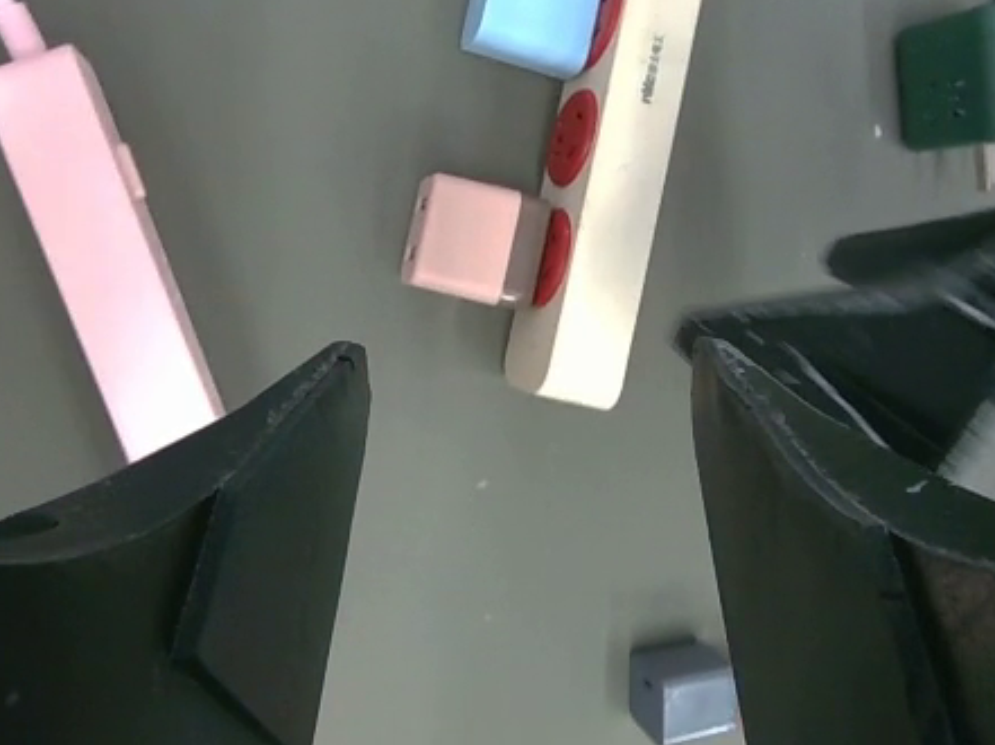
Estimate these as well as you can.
Would moving the pink USB plug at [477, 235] leftward in the camera view bring it horizontally closer to the green cube at [993, 73]?
No.
If the image were mistakenly rotated 180 degrees, which side of centre would the green cube at [993, 73] land on, left or right?
Left.
Going from the bottom of the image toward the top, which do you get to later: the pink USB plug or the green cube at [993, 73]?
The green cube.
